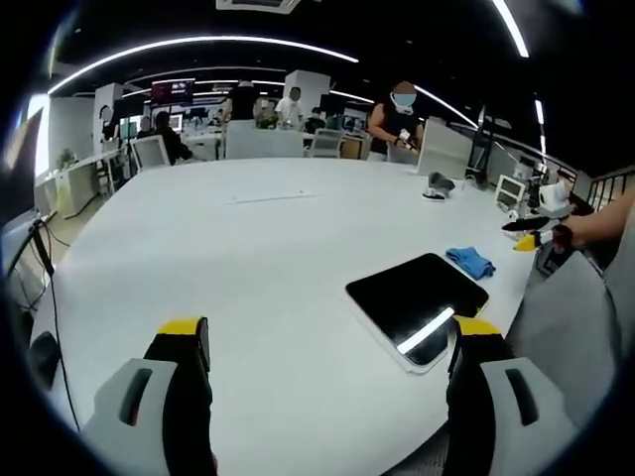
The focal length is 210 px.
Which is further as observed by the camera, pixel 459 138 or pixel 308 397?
pixel 459 138

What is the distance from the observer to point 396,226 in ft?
1.728

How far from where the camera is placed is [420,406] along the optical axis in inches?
5.92

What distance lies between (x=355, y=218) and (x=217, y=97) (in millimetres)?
5831

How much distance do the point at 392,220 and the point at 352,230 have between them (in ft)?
0.476

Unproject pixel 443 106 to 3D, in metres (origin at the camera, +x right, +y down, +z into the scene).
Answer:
(3.342, -3.708, 4.438)

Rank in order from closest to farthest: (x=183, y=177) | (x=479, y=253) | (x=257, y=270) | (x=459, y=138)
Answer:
(x=257, y=270)
(x=479, y=253)
(x=183, y=177)
(x=459, y=138)

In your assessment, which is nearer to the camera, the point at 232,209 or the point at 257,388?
the point at 257,388

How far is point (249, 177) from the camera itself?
2.635ft

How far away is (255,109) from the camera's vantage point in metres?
2.107

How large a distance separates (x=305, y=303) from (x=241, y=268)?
125 millimetres

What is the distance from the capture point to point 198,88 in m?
3.823

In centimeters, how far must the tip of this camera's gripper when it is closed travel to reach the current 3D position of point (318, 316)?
14.3

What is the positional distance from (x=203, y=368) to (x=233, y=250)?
31.5 cm

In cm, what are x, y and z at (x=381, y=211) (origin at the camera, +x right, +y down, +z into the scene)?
(16.5, -7.4, 60.3)

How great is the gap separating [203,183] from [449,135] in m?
1.579

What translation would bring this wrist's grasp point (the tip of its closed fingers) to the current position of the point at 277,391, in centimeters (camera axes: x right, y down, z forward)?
(-4.5, 10.2, 3.9)

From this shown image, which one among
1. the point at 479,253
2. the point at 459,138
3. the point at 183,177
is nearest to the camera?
the point at 479,253

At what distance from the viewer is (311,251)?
38.5 cm

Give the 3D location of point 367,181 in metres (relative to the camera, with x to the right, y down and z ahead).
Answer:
(0.188, -0.246, 0.908)

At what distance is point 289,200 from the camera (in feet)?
1.992

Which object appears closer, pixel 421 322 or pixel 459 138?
pixel 421 322

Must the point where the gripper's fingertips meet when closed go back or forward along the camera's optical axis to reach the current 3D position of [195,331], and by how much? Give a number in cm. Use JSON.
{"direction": "back", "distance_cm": 4.5}

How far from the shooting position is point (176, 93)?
1678mm

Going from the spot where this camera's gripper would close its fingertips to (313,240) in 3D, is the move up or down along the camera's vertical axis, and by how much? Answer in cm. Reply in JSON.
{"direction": "up", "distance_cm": 4.3}

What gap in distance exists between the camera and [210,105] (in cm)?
410.4

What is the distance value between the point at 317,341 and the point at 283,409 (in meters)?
0.092
